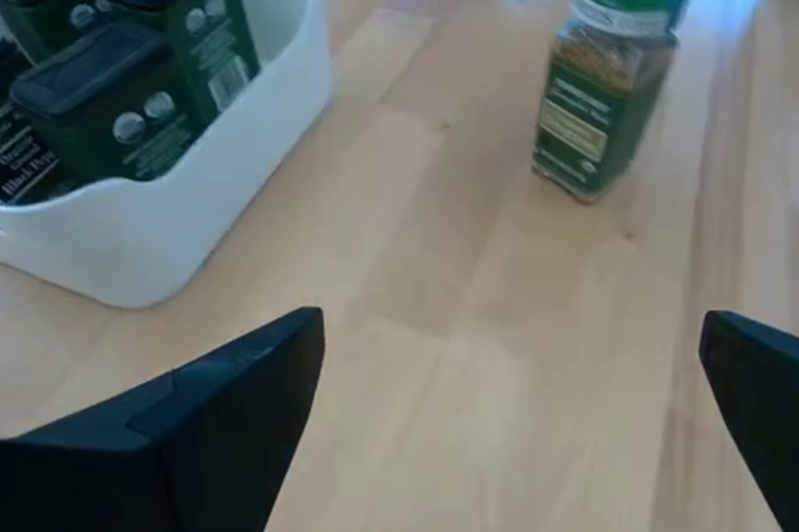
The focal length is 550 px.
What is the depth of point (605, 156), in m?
0.25
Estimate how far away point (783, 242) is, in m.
0.27
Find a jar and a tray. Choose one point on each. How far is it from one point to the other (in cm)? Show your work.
Jar: at (601, 76), depth: about 22.4 cm
Tray: at (177, 203), depth: about 22.3 cm
Difference in the image plane: about 18.3 cm
Depth difference = 22.4 - 22.3 = 0.1 cm
Distance = sqrt(difference in the image plane^2 + depth difference^2) = sqrt(18.3^2 + 0.1^2) = 18.3 cm
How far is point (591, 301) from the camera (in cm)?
24.8
